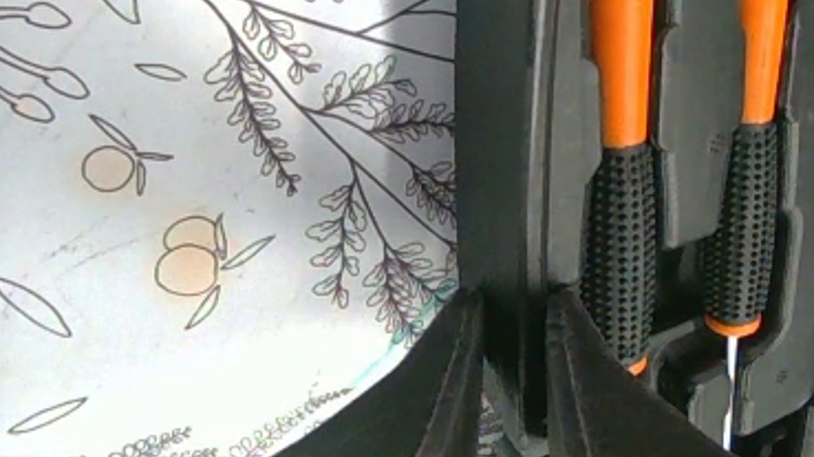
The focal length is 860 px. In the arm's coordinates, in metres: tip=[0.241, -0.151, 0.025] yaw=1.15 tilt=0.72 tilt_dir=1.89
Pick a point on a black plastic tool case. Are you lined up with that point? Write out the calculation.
Black plastic tool case: at (506, 56)
Going straight down, the gripper lands at: (466, 271)
Error right in the picture ≈ -0.005 m (measured in the arm's xy plane; from this camera angle, the point appears right of the landing spot)
Error up in the picture ≈ 0.046 m
Picture right, in the arm's axes = (cos(yaw), sin(yaw)) = (cos(1.15), sin(1.15)) = (0.408, 0.913)
Picture up, in the arm's axes = (-sin(yaw), cos(yaw)) = (-0.913, 0.408)
Move = error right × picture right + error up × picture up = -0.005 × (0.408, 0.913) + 0.046 × (-0.913, 0.408) = (-0.044, 0.014) m
Goal = tip + move = (0.241, -0.151) + (-0.044, 0.014) = (0.197, -0.137) m
Length of the move = √((-0.044)² + 0.014²) = 0.046 m
Lined up (within 0.02 m)? 0.046 ≥ 0.02, so no
